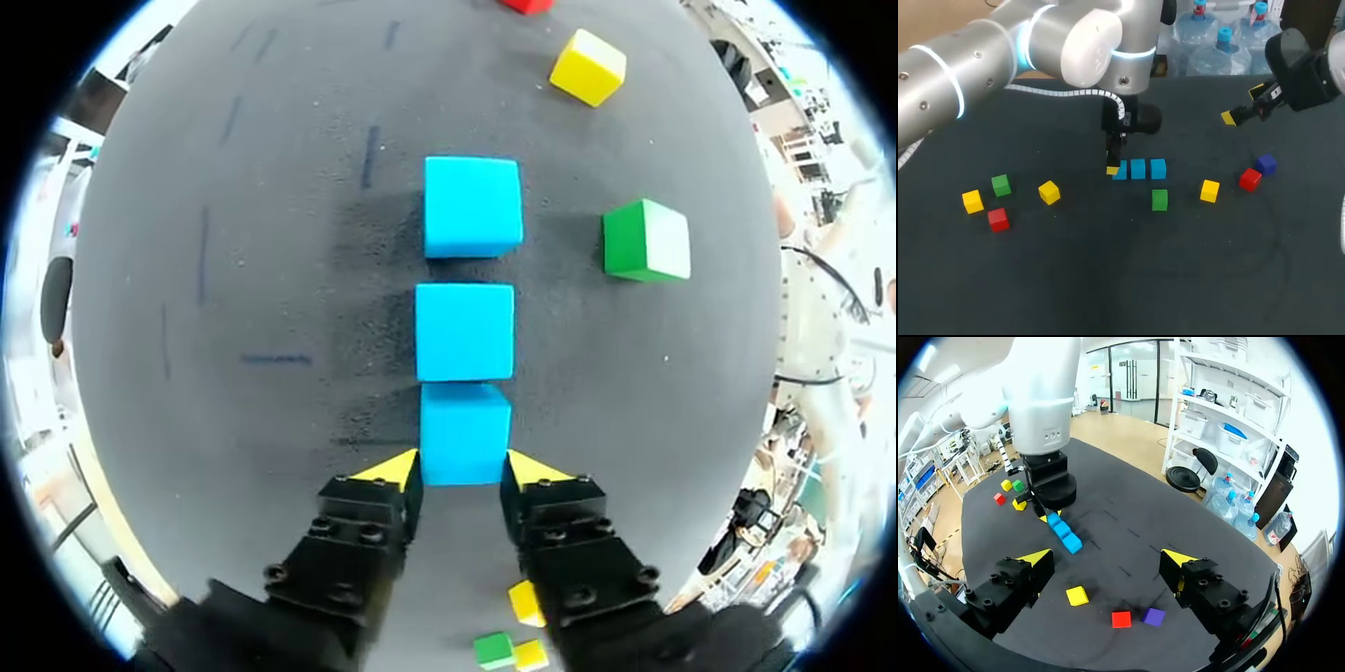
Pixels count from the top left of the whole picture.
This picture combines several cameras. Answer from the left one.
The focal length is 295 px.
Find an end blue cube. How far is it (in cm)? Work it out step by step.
Position in the image: (462, 436)
Edge pixels: (420, 435), (510, 435)
Apparent size = 510 - 420 = 90 px
Real size: about 3.0 cm
Depth = focal length * real size / apparent size = 295 * 3.0 / 90 = 9.8 cm
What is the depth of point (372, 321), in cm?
11.3
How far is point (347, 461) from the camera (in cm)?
11.9
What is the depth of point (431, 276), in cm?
11.4
